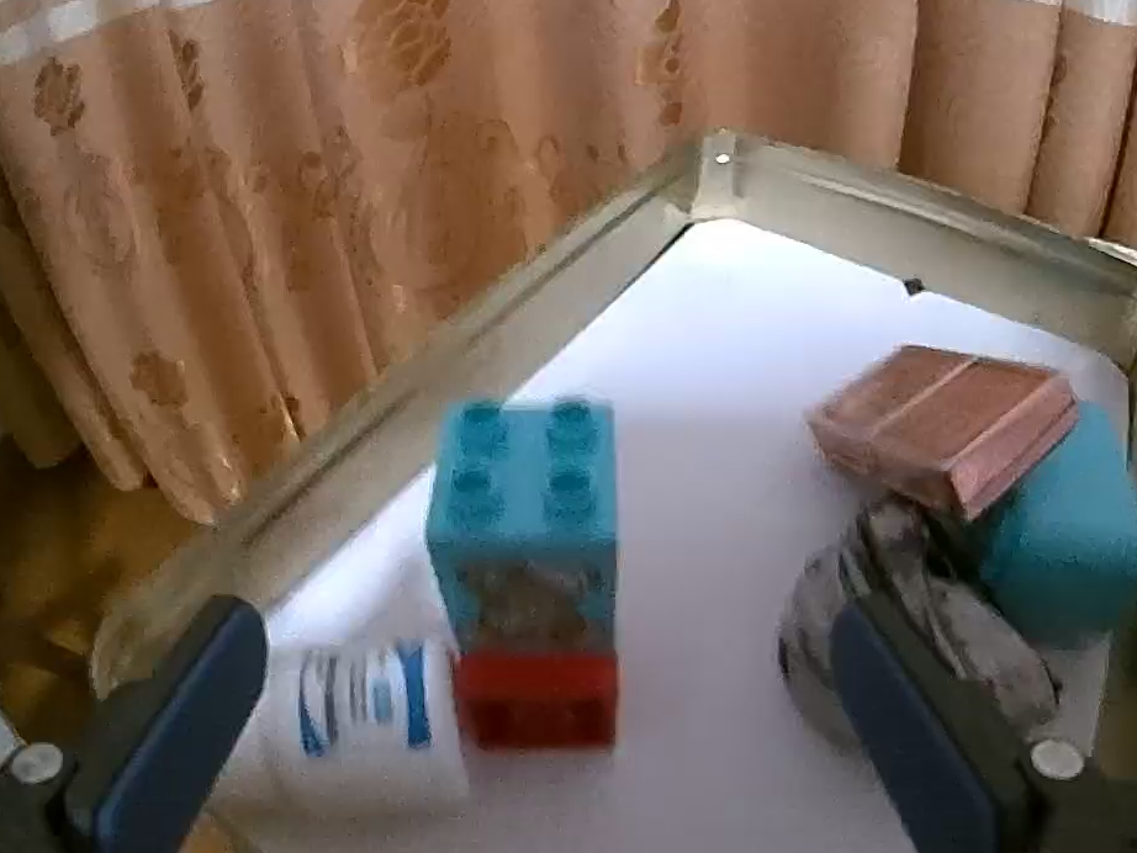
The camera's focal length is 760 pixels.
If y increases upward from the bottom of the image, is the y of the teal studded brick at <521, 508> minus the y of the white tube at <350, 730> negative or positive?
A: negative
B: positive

B

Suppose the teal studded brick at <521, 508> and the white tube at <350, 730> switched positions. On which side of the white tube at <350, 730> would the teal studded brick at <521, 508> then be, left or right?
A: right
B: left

B

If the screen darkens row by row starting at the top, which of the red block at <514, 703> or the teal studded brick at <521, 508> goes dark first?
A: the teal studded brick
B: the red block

A

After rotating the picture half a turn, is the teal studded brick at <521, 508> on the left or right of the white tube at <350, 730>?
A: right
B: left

B

